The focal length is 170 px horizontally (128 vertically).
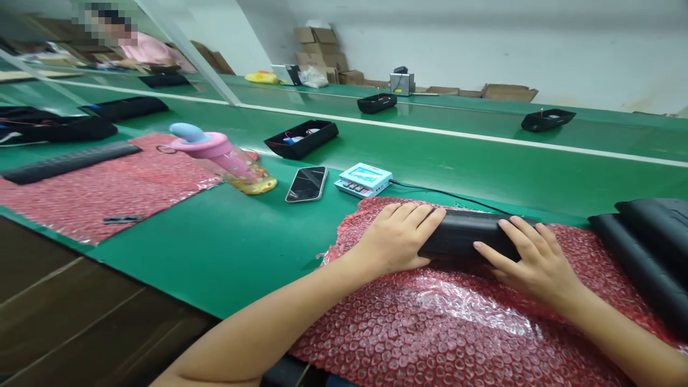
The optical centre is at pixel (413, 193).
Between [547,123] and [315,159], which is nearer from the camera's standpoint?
[315,159]

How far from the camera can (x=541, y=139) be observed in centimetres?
77.7

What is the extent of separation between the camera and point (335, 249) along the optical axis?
11.58 inches

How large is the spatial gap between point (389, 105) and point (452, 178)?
73.8 centimetres

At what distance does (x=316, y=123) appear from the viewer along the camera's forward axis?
604 mm

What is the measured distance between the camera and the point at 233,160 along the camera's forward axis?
1.108ft

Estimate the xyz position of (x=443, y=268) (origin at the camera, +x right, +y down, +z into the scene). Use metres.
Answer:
(0.049, 0.162, 0.278)

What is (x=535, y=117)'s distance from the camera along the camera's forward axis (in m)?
0.676

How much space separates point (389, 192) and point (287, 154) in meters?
0.374

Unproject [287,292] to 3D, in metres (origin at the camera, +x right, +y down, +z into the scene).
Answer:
(-0.137, 0.145, 0.186)

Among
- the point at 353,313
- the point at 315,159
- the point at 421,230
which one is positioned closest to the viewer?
the point at 421,230

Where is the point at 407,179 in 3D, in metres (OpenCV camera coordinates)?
(-0.016, -0.050, 0.476)

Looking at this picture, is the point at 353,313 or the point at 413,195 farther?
the point at 413,195

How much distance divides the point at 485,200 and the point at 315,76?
1733mm

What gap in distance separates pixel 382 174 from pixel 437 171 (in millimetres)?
188

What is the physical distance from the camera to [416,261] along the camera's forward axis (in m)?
0.221

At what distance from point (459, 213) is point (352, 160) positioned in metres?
0.430

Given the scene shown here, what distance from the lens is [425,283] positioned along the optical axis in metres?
0.262

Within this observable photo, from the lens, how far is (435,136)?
629 millimetres

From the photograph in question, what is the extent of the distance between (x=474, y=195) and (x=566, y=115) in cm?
72.7

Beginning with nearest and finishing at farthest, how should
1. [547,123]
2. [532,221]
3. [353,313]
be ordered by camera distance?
[353,313] < [532,221] < [547,123]

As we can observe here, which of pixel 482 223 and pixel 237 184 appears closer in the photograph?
pixel 482 223

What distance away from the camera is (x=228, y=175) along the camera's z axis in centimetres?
37.4
